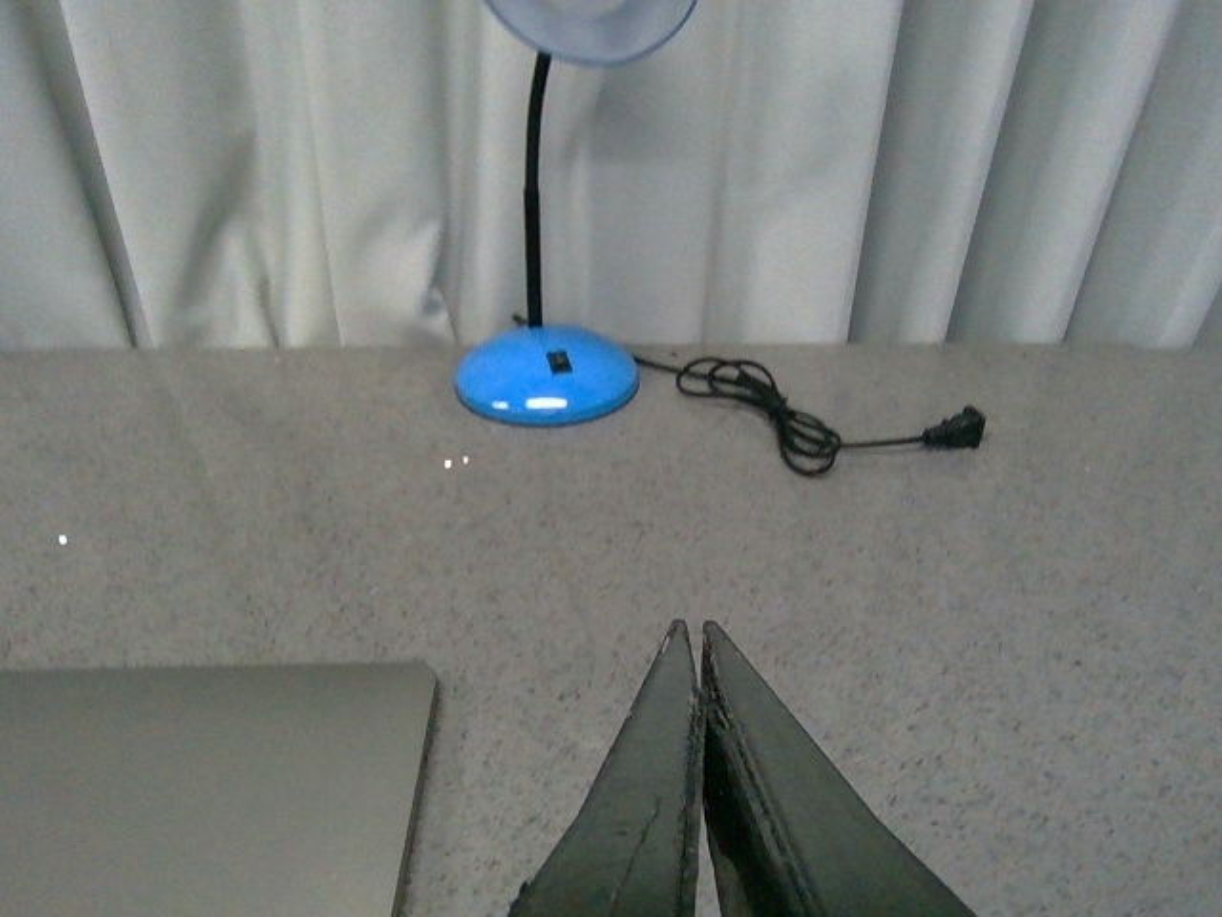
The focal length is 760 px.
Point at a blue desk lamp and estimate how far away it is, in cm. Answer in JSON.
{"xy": [541, 373], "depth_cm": 55.4}
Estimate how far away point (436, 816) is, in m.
0.292
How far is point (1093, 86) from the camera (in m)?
0.587
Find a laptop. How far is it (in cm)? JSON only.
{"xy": [249, 788], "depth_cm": 29.2}
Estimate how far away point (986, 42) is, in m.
0.558
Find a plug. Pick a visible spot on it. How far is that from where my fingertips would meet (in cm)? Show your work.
Where the fingertips would meet: at (670, 638), depth: about 10.0 cm
Plug: at (961, 430), depth: about 51.7 cm
Ahead = object depth - fingertip depth = 51.7 - 10.0 = 41.7 cm
Right of the fingertips: about 23.1 cm
Down from the fingertips: about -4.8 cm
Straight-line distance = sqrt(ahead^2 + right^2 + down^2) = sqrt(41.7^2 + 23.1^2 + (-4.8)^2) = 47.9 cm
